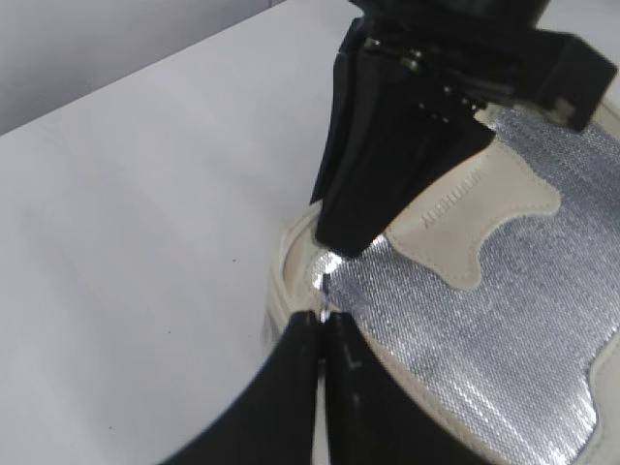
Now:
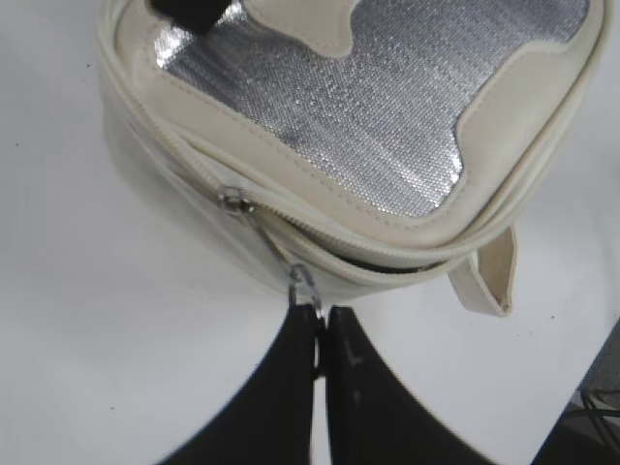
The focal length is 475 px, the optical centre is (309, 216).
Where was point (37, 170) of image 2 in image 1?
[191, 359]
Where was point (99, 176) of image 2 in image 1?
[241, 368]
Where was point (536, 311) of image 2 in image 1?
out of view
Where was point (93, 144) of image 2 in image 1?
[239, 337]
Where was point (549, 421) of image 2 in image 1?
out of view
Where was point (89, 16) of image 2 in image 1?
[246, 224]
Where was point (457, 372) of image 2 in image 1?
out of view
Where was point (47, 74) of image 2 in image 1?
[209, 272]
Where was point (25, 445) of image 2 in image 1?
out of view
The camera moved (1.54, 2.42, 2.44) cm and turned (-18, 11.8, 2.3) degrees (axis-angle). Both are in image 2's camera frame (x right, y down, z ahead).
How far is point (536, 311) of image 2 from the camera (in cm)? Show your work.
Same point in image 1: out of view, so can't triangulate
Estimated depth: about 28.3 cm
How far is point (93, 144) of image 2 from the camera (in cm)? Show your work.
Same point in image 1: (239, 337)
Lens distortion: small
With the camera's turn undone = (239, 337) rotated by (18, -11.8, -2.3) degrees = (140, 192)
Shift in y = 192 - 144 = 48 px
Pixels from centre = 192 - 216 = -24 px
Depth = (focal length * move down - pixels from centre * move ahead) / shift = (475 * 2.42 - (-24) * 2.44) / 48 = (1149.5 - (-58.56)) / 48 = 1208.06 / 48 = 25.2 cm
